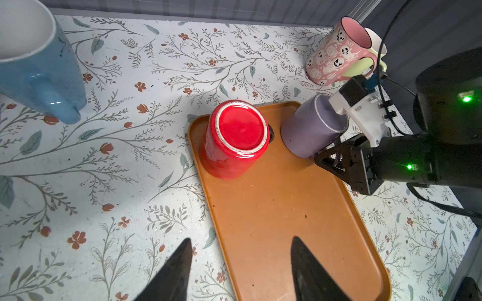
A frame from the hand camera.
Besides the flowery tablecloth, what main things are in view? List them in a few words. Several mugs, an orange tray, black robot arm, gripper fingers
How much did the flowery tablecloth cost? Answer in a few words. Can't tell from the photo
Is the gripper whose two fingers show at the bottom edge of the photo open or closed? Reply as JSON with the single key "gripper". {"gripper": "open"}
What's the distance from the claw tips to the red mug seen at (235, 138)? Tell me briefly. About 13.0 centimeters.
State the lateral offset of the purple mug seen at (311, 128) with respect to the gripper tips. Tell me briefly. Around 12.0 centimeters right.
